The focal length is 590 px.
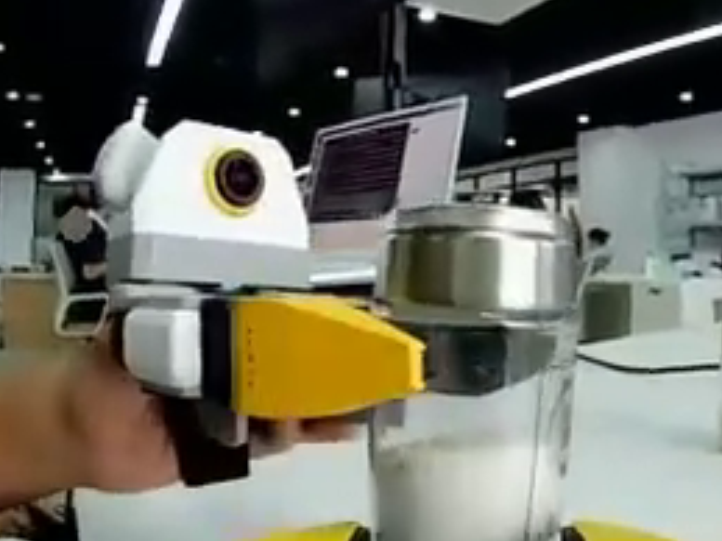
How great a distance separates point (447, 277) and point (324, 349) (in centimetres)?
2.7

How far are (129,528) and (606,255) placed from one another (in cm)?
542.1

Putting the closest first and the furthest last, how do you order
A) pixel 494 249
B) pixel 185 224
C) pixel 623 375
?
pixel 494 249 < pixel 185 224 < pixel 623 375

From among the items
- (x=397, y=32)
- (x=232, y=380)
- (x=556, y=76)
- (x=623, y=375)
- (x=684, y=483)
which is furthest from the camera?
(x=556, y=76)

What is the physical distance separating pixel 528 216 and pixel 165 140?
0.495 ft

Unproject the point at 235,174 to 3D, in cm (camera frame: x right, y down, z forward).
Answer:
(-4.7, -3.5, 21.4)

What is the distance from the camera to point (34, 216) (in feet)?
19.53

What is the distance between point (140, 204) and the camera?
198mm

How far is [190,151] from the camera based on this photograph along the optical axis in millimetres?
208

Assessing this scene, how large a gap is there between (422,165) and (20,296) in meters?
5.08

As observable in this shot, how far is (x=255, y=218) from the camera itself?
0.726 feet

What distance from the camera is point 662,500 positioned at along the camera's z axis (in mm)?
269

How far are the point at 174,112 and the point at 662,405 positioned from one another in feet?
20.40

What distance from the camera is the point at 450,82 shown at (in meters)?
2.04

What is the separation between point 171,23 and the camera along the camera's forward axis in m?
3.80

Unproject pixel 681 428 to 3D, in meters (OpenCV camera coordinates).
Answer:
(0.239, 0.123, 0.390)

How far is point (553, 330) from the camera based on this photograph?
0.353 ft

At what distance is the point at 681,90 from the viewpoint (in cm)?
494.5

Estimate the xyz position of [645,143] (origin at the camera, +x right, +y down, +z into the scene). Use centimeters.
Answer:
(272.0, -124.8, 515.4)

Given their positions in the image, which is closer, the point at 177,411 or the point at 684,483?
the point at 177,411

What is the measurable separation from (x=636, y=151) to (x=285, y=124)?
348.1cm

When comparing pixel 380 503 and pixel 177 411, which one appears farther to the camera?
pixel 177 411

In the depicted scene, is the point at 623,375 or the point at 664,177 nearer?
the point at 623,375
